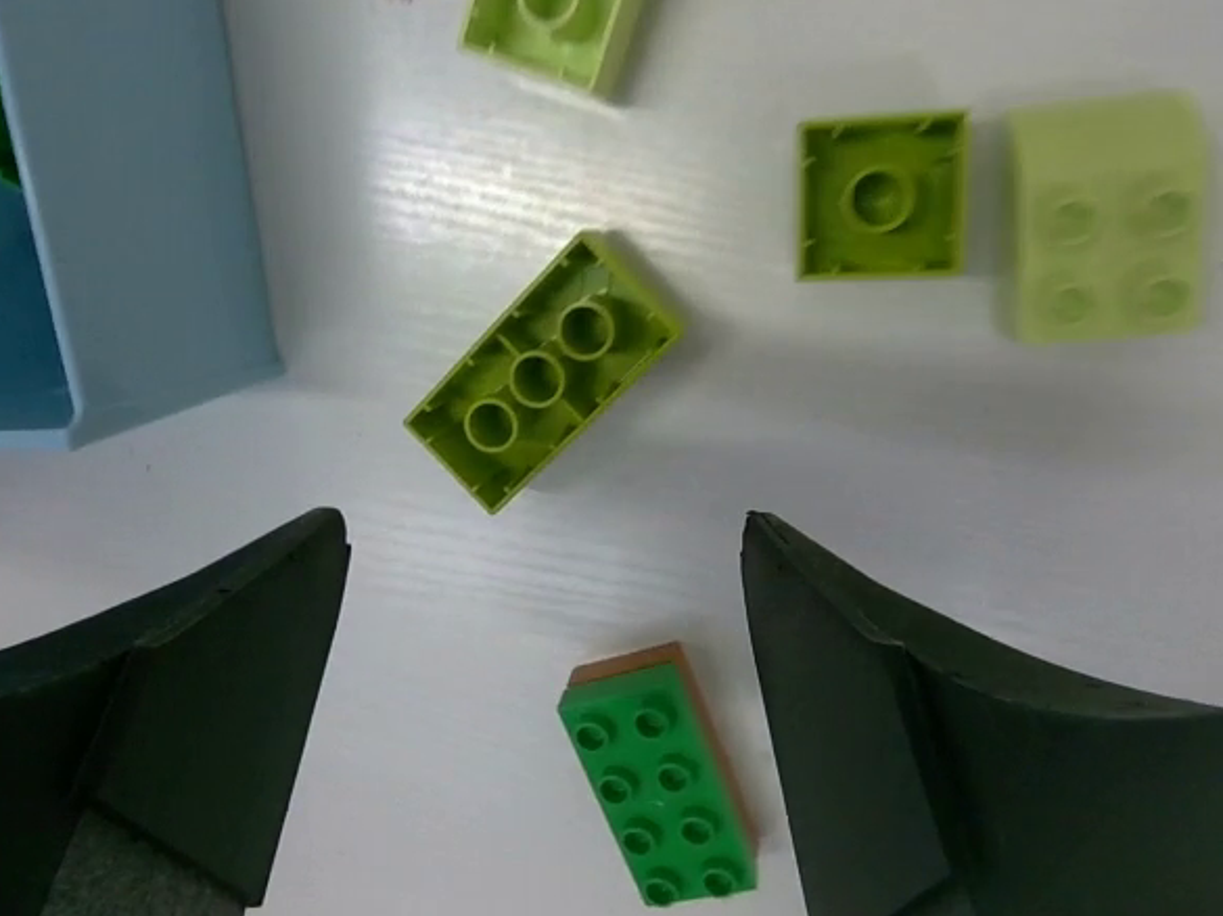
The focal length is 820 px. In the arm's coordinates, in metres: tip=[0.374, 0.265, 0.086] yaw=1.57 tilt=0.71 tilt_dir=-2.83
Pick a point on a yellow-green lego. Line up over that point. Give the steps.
Yellow-green lego: at (1109, 174)
Spot straight below the gripper: (616, 451)
Error right in the image ≈ 0.099 m
Error up in the image ≈ 0.064 m
Image right, in the arm's axes = (cos(yaw), sin(yaw)) = (cos(1.57), sin(1.57)) = (0.001, 1.000)
Image up, in the arm's axes = (-sin(yaw), cos(yaw)) = (-1.000, 0.001)
Move = error right × image right + error up × image up = 0.099 × (0.001, 1.000) + 0.064 × (-1.000, 0.001) = (-0.064, 0.099) m
Goal = tip + move = (0.374, 0.265) + (-0.064, 0.099) = (0.310, 0.364) m
Length of the move = √((-0.064)² + 0.099²) = 0.118 m
Lined up before moving (within 0.02 m)? 0.118 ≥ 0.02, so no
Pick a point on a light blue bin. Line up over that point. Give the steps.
Light blue bin: at (63, 314)
Spot straight below the gripper: (616, 451)
Error right in the image ≈ -0.091 m
Error up in the image ≈ 0.038 m
Image right, in the arm's axes = (cos(yaw), sin(yaw)) = (cos(1.57), sin(1.57)) = (0.001, 1.000)
Image up, in the arm's axes = (-sin(yaw), cos(yaw)) = (-1.000, 0.001)
Move = error right × image right + error up × image up = -0.091 × (0.001, 1.000) + 0.038 × (-1.000, 0.001) = (-0.038, -0.091) m
Goal = tip + move = (0.374, 0.265) + (-0.038, -0.091) = (0.336, 0.174) m
Length of the move = √((-0.038)² + (-0.091)²) = 0.099 m
Lined up before moving (within 0.02 m)? 0.099 ≥ 0.02, so no
